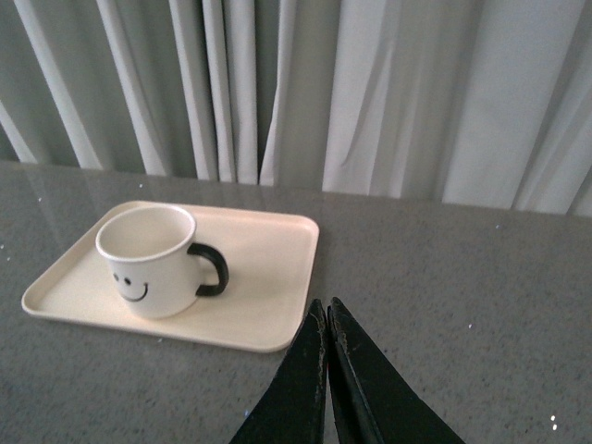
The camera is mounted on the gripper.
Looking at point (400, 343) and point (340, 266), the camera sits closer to point (400, 343).
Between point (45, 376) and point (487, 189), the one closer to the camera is point (45, 376).
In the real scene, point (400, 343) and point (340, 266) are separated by twelve centimetres, point to point.
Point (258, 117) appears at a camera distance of fifty-six centimetres.
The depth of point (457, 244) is forty-eight centimetres.
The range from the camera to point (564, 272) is forty-three centimetres.
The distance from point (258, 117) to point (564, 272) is forty-six centimetres.
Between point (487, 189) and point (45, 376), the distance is fifty-eight centimetres.
